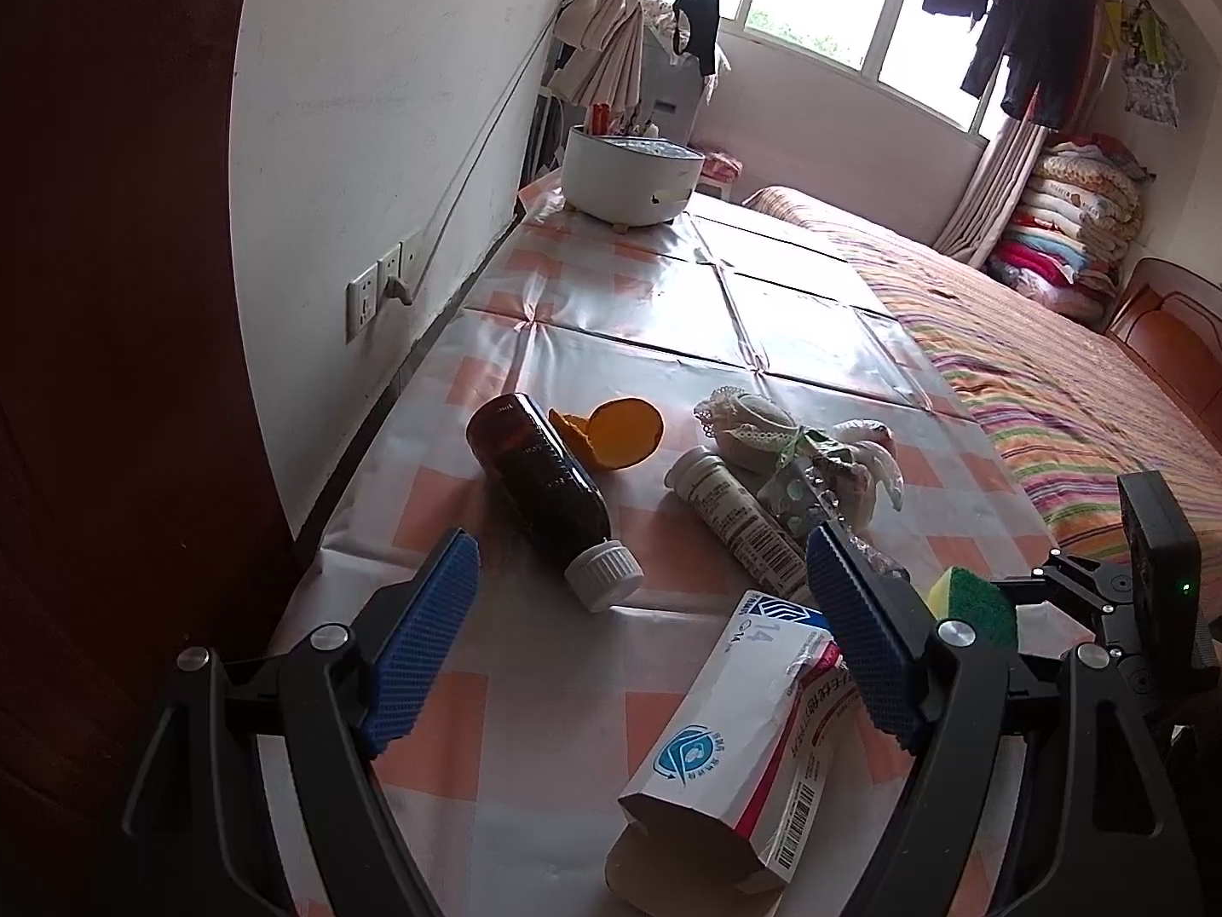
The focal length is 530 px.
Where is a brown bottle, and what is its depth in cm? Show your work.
Position in the image: (521, 453)
Edges: (519, 525), (590, 477)
Size in pixels = √((590 − 519)² + (525 − 477)²) = 86 px
Actual size ≈ 4.1 cm
Depth = focal length × actual size ÷ size in pixels = 530 × 4.1 ÷ 86 = 25.3 cm
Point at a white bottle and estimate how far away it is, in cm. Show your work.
Position in the image: (701, 476)
Edges: (724, 544), (762, 509)
Size in pixels = √((762 − 724)² + (544 − 509)²) = 52 px
Actual size ≈ 2.7 cm
Depth = focal length × actual size ÷ size in pixels = 530 × 2.7 ÷ 52 = 27.5 cm
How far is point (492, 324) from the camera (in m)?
0.404
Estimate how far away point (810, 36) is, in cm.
218.7
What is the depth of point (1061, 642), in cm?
26.2
